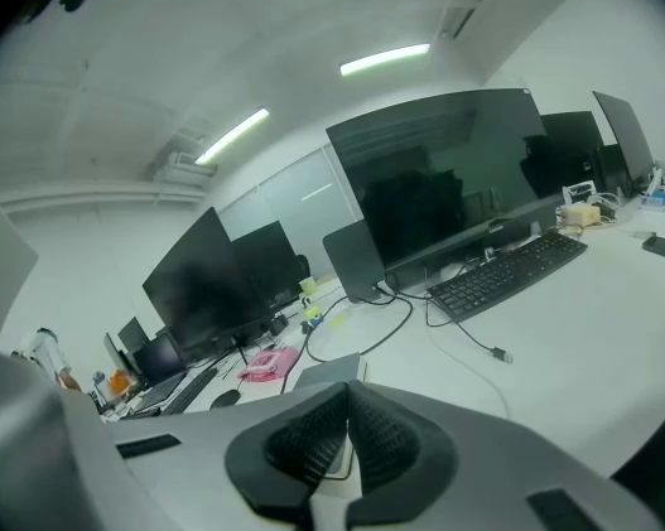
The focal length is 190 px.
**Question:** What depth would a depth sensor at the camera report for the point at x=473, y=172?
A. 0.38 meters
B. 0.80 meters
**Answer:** A

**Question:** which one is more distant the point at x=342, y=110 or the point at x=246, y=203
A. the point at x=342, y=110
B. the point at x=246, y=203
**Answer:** B

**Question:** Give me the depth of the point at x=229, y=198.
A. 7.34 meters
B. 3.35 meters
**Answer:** B

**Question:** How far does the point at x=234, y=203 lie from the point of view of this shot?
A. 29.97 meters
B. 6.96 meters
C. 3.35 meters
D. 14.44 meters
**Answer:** C

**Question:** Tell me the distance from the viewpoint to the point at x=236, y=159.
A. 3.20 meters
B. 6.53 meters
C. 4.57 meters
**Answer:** A

